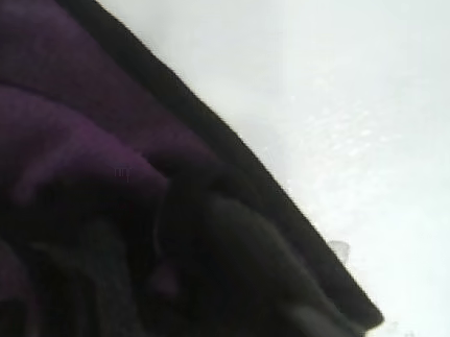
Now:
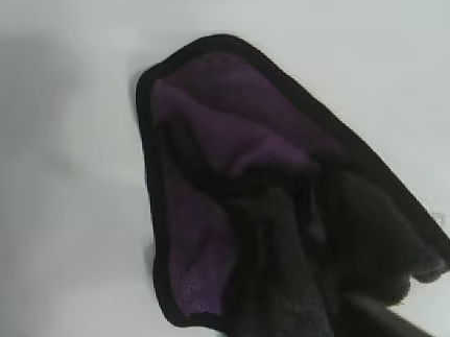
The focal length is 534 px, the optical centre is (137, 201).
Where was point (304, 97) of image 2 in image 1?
[139, 55]
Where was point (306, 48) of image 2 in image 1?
out of view
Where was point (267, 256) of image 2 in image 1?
[90, 328]
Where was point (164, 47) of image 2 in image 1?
out of view
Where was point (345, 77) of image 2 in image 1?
[204, 21]
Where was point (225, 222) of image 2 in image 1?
[18, 271]
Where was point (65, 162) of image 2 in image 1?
out of view
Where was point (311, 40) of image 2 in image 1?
out of view
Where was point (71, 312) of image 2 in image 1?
out of view
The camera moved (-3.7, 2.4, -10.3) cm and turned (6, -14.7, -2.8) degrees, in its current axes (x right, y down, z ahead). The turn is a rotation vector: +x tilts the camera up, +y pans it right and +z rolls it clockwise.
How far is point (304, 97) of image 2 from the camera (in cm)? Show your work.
In image 1: (139, 55)
Lens distortion: small
Corrected for the turn = (139, 55) rotated by (-6, 14.7, 2.8) degrees = (284, 113)
Parallax in x = 284 - 304 = -20 px
Pixels from centre = 284 - 137 = 147 px
Depth = (focal length × move right - pixels from centre × move ahead) / parallax = (534 × (-3.7) - 147 × (-10.3)) / (-20) = (-1975.8 - (-1514.1)) / (-20) = -461.7 / (-20) = 23.1 cm
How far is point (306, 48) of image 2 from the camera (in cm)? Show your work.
In image 1: out of view, so can't triangulate
Estimated depth ≈ 24.1 cm
